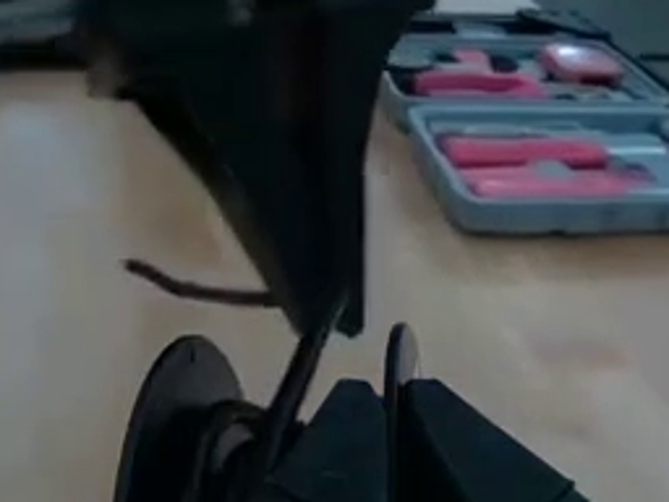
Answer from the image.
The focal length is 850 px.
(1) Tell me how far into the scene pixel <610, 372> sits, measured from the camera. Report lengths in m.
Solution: ~0.38 metres
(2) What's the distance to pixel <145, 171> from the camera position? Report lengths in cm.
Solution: ~49 centimetres
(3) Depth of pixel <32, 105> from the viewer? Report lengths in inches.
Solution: ~22 inches
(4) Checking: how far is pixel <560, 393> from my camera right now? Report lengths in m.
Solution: ~0.37 metres
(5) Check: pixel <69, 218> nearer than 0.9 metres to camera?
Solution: Yes
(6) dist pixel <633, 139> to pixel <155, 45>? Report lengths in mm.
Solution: ~451 millimetres
